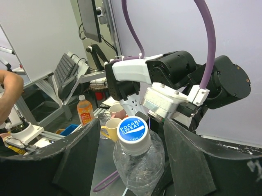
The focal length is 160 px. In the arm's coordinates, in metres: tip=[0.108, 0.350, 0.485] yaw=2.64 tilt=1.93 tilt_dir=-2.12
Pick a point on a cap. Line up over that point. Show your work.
Cap: at (132, 130)
Spot straight below the gripper: (130, 121)
Offset right in the image ≈ 0.001 m
Offset up in the image ≈ -0.008 m
Image right, in the arm's axes = (cos(yaw), sin(yaw)) = (cos(2.64), sin(2.64)) = (-0.877, 0.481)
Image up, in the arm's axes = (-sin(yaw), cos(yaw)) = (-0.481, -0.877)
Move = offset right · image right + offset up · image up = 0.001 · (-0.877, 0.481) + (-0.008) · (-0.481, -0.877) = (0.003, 0.007) m
Goal = tip + move = (0.108, 0.350) + (0.003, 0.007) = (0.111, 0.357) m
Length of the move = √(0.003² + 0.007²) = 0.008 m
Lined up already (within 0.02 m)? 0.008 < 0.02, so yes
